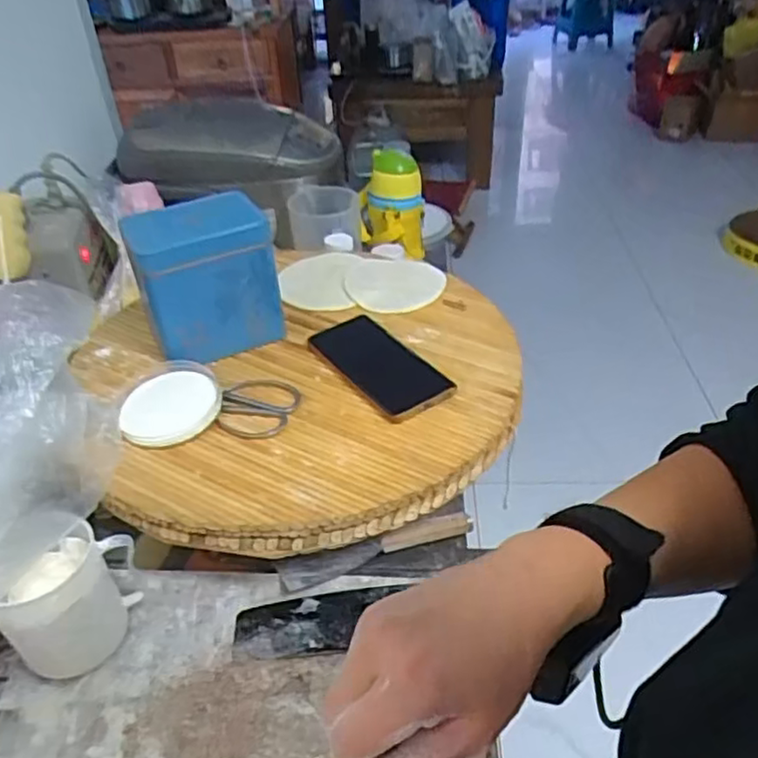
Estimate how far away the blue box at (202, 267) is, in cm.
70.2
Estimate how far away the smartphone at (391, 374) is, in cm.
68.6
